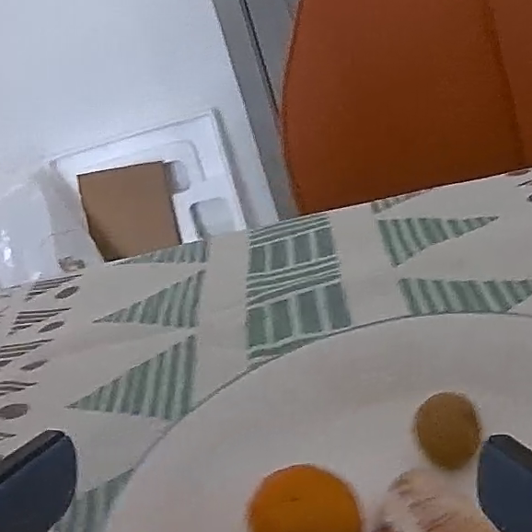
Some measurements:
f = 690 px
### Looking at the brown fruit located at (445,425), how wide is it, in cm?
~2.4 cm

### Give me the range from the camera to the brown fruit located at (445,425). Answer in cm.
~23.7 cm

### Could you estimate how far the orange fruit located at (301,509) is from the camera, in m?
~0.215 m

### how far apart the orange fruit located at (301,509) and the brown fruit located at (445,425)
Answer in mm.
~61 mm

